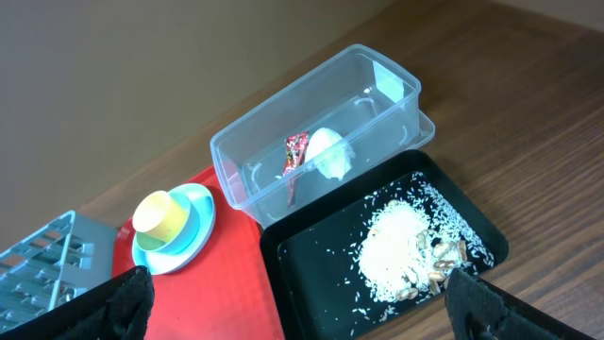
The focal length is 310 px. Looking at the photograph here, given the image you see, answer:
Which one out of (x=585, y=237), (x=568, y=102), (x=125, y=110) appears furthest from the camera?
(x=125, y=110)

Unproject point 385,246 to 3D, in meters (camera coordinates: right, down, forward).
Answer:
(0.114, 0.104, 0.405)

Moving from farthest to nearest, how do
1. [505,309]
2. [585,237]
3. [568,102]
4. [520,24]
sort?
[520,24]
[568,102]
[585,237]
[505,309]

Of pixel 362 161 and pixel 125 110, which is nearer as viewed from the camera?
pixel 362 161

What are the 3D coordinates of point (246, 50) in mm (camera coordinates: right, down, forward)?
(-118, -268, 692)

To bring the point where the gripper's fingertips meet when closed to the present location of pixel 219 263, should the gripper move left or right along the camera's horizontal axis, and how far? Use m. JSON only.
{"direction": "left", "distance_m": 0.130}

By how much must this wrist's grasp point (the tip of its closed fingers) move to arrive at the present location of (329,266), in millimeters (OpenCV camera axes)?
(42, 100, 326)

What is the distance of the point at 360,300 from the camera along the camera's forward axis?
379 millimetres

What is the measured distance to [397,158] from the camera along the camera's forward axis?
442mm

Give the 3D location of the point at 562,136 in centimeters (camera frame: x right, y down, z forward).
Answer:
(34.8, -4.3, 40.0)

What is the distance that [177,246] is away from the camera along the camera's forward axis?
0.514m

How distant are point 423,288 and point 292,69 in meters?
0.578

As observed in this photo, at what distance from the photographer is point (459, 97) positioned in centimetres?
50.6

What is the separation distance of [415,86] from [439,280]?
0.830 feet

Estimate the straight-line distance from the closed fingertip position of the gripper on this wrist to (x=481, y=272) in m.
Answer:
0.334

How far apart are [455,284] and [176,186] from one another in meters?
0.655

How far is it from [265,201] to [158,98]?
0.422m

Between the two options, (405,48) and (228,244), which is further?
(405,48)

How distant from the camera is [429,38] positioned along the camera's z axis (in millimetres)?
621

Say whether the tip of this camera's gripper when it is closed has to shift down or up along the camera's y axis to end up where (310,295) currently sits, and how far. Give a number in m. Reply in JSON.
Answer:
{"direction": "down", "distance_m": 0.134}

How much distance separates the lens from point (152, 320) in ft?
1.591

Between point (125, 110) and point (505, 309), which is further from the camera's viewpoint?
point (125, 110)

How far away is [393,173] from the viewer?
45.4 cm

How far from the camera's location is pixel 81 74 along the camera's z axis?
1.979 ft

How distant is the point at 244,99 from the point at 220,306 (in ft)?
1.600

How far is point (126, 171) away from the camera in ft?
2.534

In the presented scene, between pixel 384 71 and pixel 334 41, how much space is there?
314 mm
